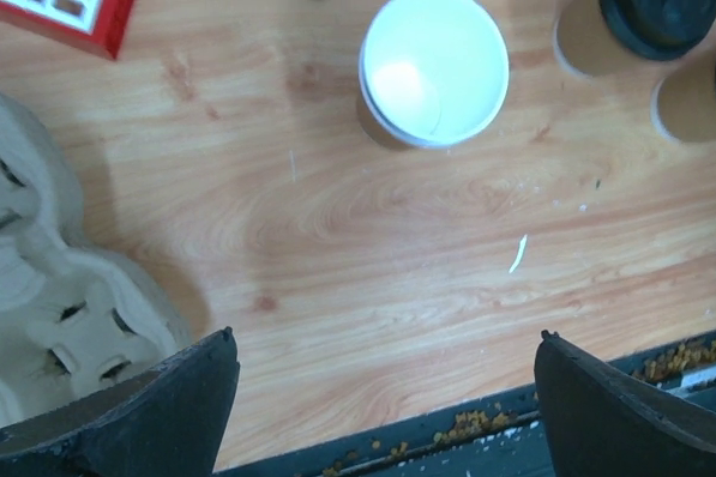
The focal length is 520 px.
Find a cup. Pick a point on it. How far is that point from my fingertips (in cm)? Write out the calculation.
Where the fingertips would meet: at (385, 344), depth ≈ 14.9 cm
Cup: at (432, 50), depth ≈ 30.0 cm
Forward = object depth - fingertip depth = 30.0 - 14.9 = 15.1 cm
Right of the fingertips ≈ 2.6 cm
Down from the fingertips ≈ -15.3 cm
Straight-line distance = √(forward² + right² + down²) = √(15.1² + 2.6² + (-15.3)²) = 21.7 cm
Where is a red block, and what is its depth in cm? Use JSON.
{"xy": [79, 17], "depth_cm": 31.8}
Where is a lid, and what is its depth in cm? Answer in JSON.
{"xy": [659, 20], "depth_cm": 33.6}
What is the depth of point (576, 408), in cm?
11.7
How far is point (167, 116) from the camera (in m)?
0.363
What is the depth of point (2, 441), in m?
0.073
